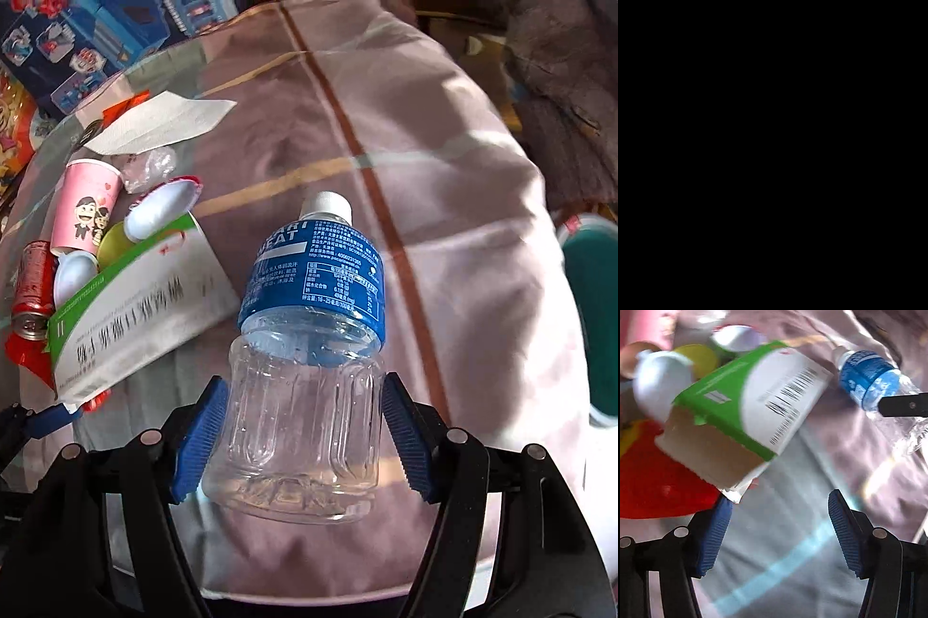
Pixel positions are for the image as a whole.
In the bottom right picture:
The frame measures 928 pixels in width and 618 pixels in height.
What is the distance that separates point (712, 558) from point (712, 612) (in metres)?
0.075

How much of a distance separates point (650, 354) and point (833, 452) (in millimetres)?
187

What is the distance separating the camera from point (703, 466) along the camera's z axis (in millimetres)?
108

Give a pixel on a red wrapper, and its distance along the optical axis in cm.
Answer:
(621,487), 11.1 cm

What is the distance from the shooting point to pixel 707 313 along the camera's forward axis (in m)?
0.174

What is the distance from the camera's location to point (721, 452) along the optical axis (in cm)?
10.6

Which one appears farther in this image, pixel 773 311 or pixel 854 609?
pixel 773 311

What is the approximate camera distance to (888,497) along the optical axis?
193 mm

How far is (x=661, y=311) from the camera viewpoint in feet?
0.409

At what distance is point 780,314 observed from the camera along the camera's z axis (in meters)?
0.263

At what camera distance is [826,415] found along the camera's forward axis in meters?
0.207

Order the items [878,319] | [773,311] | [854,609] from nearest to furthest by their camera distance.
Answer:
[854,609] → [773,311] → [878,319]

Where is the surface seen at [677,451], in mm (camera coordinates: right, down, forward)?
(-57, -7, 110)

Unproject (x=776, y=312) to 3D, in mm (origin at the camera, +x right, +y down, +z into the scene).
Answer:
(2, -247, 264)

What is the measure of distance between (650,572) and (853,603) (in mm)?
166

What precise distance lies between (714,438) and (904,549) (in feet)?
0.349

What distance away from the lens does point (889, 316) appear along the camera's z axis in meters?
0.471

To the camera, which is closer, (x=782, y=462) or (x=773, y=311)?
(x=782, y=462)

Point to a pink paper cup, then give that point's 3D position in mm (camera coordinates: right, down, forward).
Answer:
[644, 326], at (-110, -111, 113)
